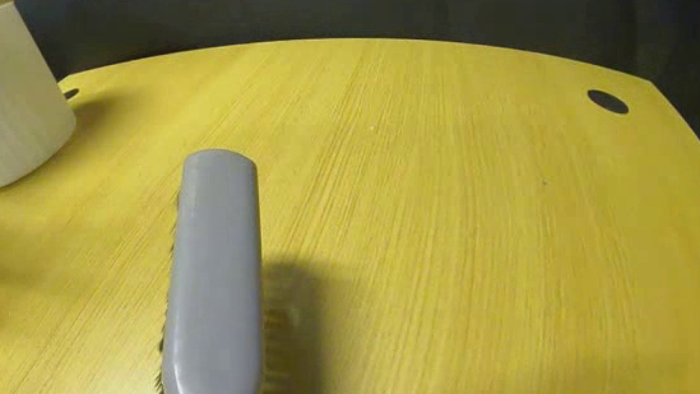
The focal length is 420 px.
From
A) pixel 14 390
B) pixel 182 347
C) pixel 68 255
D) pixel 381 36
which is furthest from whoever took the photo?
pixel 381 36

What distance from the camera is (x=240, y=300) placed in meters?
0.112

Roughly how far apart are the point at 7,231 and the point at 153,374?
0.220 metres

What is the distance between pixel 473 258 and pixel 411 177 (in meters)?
0.073

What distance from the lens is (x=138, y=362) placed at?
0.526ft

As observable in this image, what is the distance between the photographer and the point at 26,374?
149mm

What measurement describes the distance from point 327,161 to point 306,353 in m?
0.149

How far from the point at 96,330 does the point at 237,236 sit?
0.126 m

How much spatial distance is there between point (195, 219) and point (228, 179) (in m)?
0.023

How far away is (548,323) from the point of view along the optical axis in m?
0.175

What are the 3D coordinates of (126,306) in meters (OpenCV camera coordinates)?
(-0.118, 0.066, 0.188)

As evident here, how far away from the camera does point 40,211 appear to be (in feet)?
0.860

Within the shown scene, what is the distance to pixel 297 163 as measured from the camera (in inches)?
10.76

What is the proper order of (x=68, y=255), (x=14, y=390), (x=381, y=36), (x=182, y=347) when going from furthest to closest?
(x=381, y=36) → (x=68, y=255) → (x=14, y=390) → (x=182, y=347)

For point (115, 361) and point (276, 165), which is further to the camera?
point (276, 165)

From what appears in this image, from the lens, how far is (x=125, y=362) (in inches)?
6.30

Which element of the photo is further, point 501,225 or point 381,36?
point 381,36

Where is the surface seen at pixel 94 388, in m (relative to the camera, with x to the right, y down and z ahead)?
(-0.118, 0.104, 0.147)

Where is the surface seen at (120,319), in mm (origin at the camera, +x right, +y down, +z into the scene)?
(-119, 72, 181)

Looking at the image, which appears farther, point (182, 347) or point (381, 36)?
point (381, 36)

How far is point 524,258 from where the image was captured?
204mm

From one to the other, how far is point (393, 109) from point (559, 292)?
0.198m

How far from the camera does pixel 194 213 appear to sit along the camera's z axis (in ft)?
0.418
